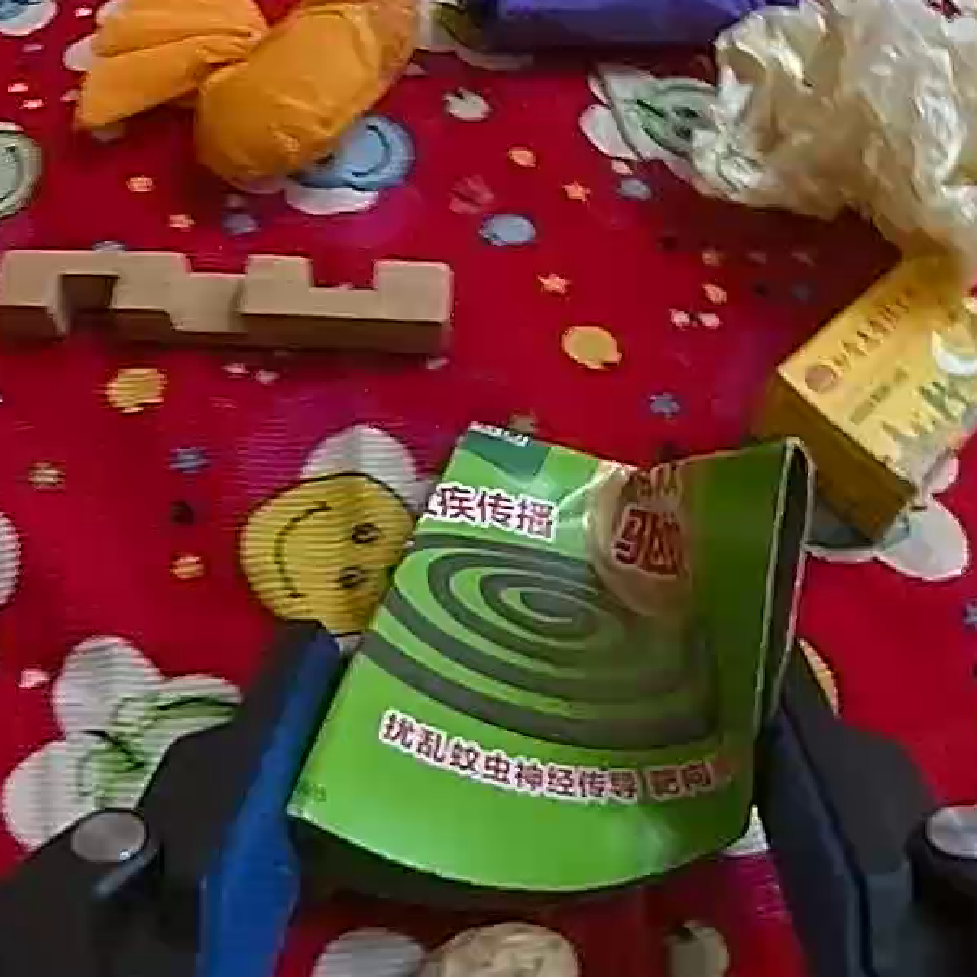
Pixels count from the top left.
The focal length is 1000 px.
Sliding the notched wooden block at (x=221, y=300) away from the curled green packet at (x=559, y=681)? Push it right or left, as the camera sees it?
left
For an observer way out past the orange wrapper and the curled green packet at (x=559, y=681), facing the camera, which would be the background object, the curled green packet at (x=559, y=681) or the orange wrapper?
the curled green packet
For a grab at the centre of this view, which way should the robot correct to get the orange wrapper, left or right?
left
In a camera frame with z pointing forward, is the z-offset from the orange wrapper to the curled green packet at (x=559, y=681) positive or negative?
negative
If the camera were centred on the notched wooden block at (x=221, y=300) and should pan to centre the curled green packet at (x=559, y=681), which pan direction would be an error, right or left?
left
